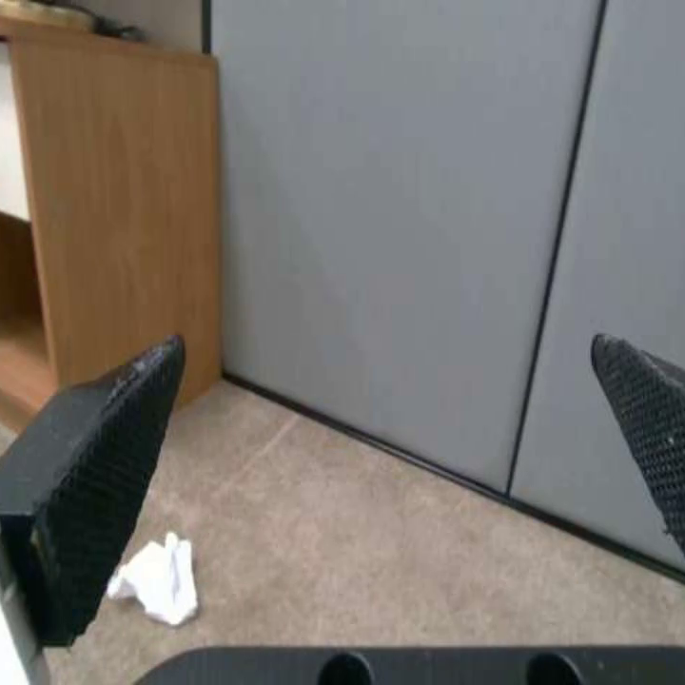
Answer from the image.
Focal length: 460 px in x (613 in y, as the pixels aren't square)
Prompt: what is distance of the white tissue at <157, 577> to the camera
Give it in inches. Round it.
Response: 22 inches

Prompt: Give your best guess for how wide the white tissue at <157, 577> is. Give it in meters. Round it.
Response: 0.09 meters

